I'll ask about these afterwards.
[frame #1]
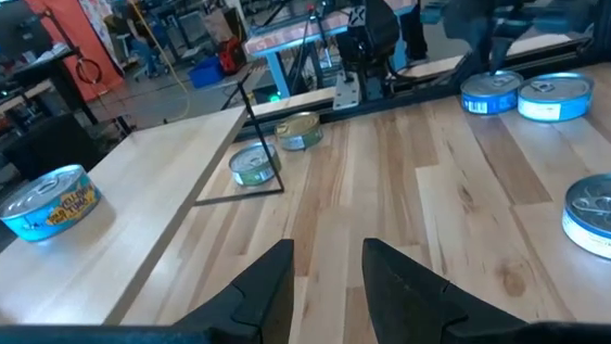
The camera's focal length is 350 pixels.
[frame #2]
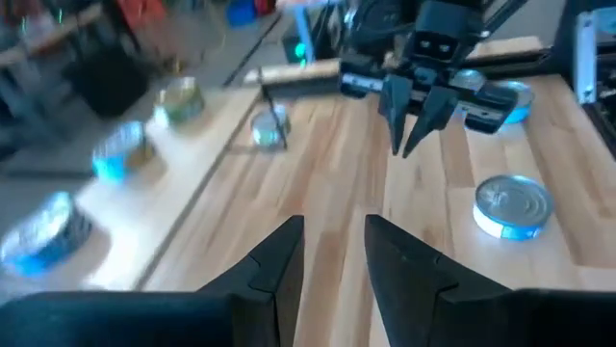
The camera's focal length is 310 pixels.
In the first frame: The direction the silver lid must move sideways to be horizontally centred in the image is right.
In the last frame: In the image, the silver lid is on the left.
